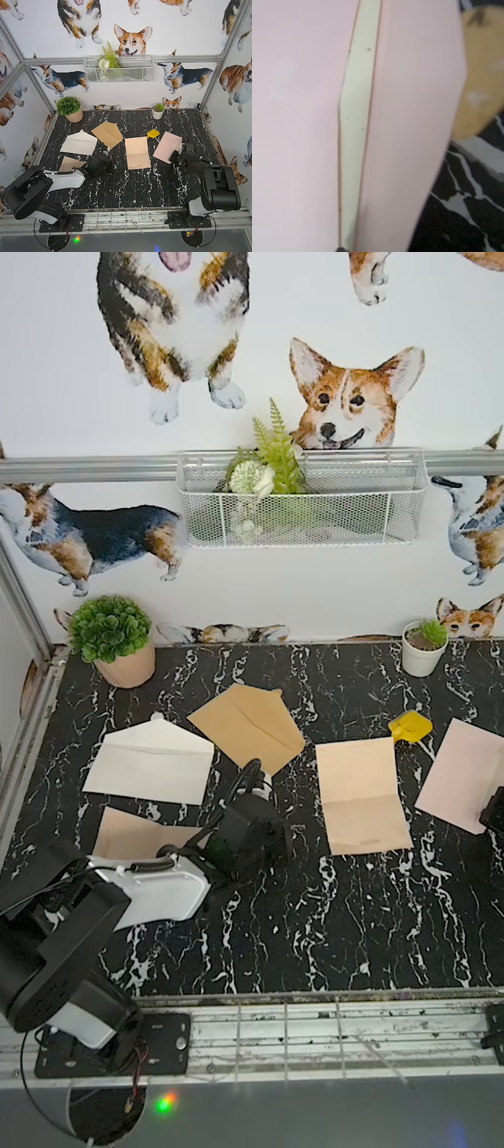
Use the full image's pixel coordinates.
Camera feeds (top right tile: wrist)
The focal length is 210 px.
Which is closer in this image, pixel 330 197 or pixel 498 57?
pixel 498 57

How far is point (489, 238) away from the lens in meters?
0.082

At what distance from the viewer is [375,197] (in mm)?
97

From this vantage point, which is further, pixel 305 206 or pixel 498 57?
pixel 305 206

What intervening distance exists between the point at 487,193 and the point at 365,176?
0.051 metres

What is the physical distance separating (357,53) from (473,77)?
0.052 m

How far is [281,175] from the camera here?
4.76 inches

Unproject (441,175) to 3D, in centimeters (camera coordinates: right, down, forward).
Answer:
(2.6, 1.9, 8.9)

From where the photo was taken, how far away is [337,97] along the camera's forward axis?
106mm

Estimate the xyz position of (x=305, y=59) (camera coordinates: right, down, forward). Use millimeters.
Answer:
(-40, -34, 116)

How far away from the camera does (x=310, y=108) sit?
0.113 meters

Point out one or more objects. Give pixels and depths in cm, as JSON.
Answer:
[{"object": "wooden spoon", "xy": [491, 70], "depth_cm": 8.5}]

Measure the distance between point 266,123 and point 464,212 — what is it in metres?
0.117

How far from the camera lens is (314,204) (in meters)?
0.110

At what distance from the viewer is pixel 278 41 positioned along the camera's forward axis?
4.92 inches

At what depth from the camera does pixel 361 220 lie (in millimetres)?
99

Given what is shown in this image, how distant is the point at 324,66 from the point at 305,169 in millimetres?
53
